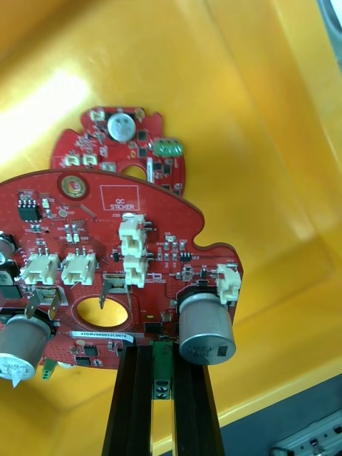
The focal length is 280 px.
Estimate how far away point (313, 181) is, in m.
0.176
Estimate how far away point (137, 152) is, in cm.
18.5
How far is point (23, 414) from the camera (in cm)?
25.9
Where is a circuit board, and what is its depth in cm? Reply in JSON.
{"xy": [113, 140], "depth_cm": 17.8}
